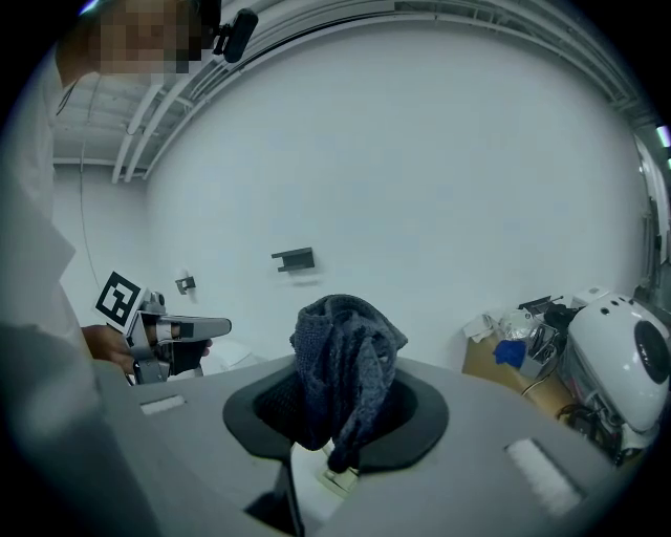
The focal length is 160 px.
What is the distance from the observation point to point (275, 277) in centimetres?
84.9

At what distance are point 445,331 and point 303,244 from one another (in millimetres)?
825

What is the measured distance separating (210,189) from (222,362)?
112.5cm

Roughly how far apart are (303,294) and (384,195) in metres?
0.617

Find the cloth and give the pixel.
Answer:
[345, 362]

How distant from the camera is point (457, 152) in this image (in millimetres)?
488

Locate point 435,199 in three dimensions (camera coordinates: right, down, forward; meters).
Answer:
(0.417, -0.306, 0.566)

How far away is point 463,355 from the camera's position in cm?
65.6

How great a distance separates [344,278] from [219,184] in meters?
1.024

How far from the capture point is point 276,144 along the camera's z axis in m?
0.688

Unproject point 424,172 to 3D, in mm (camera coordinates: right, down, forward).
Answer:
(372, -425, 554)

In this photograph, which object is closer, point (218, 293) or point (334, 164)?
point (334, 164)

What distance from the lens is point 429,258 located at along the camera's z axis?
24.54 inches

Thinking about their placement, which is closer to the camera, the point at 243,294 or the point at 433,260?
the point at 433,260

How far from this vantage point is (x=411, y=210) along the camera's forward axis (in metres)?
0.604

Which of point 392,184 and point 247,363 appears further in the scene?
point 247,363

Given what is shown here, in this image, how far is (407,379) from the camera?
0.209 feet

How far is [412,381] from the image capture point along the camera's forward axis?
0.202ft
